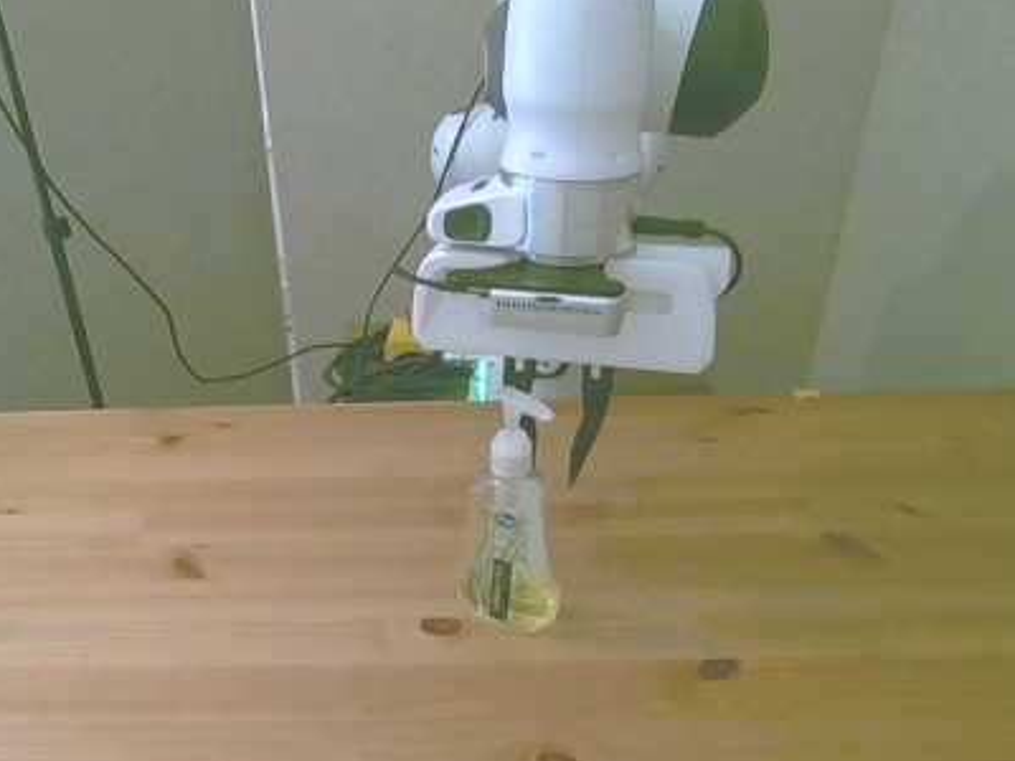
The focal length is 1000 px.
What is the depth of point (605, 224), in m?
0.59
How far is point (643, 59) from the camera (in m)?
0.56
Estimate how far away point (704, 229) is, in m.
0.61
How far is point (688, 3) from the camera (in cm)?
61.4
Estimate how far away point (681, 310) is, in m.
0.62
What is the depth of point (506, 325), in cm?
65.9
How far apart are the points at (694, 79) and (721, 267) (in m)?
0.12
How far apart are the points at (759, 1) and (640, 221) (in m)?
0.16
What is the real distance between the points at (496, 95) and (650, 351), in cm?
18.8
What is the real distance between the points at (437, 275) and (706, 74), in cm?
20.5
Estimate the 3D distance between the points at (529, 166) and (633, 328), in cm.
12.4
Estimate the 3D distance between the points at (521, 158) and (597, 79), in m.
0.06
